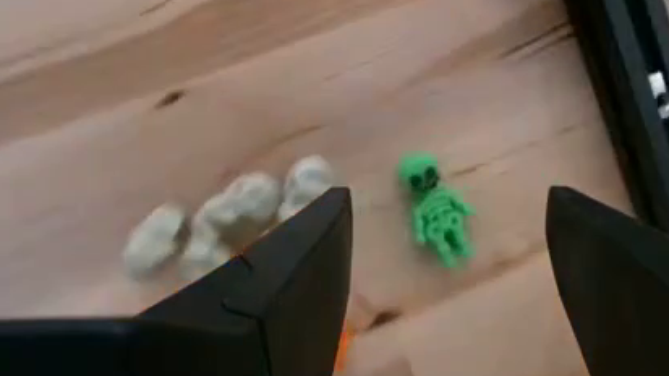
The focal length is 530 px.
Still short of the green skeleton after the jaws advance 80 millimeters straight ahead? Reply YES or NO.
NO
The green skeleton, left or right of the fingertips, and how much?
left 3 millimeters
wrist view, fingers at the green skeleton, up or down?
down
